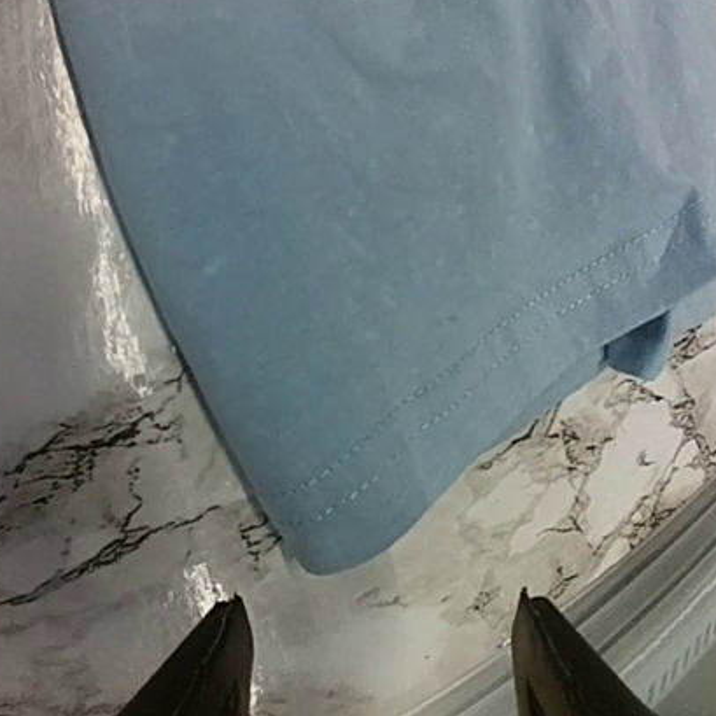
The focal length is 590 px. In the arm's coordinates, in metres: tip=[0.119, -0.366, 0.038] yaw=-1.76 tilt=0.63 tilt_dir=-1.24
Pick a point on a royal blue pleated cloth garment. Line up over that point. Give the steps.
Royal blue pleated cloth garment: at (426, 140)
Spot straight below the gripper: (307, 558)
Offset right in the image ≈ 0.027 m
Offset up in the image ≈ 0.087 m
Image right, in the arm's axes = (cos(yaw), sin(yaw)) = (cos(-1.76), sin(-1.76)) = (-0.188, -0.982)
Image up, in the arm's axes = (-sin(yaw), cos(yaw)) = (0.982, -0.188)
Move = offset right * image right + offset up * image up = 0.027 * (-0.188, -0.982) + 0.087 * (0.982, -0.188) = (0.080, -0.043) m
Goal = tip + move = (0.119, -0.366) + (0.080, -0.043) = (0.199, -0.409) m
Distance to move = sqrt(0.080^2 + (-0.043)^2) = 0.091 m
Lined up already (within 0.02 m)? 0.091 >= 0.02, so no
